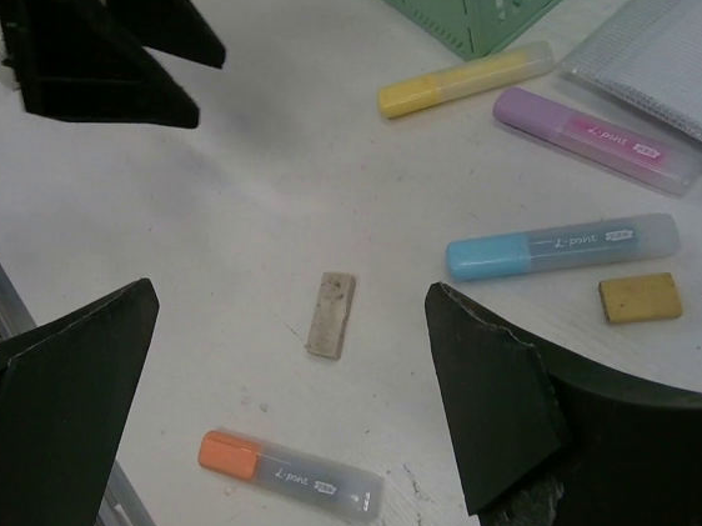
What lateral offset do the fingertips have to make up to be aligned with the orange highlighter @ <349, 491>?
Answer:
right by 0.028 m
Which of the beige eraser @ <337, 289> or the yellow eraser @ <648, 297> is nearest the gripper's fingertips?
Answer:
the beige eraser
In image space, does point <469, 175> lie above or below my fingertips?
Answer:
above
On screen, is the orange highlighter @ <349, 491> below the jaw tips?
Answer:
yes
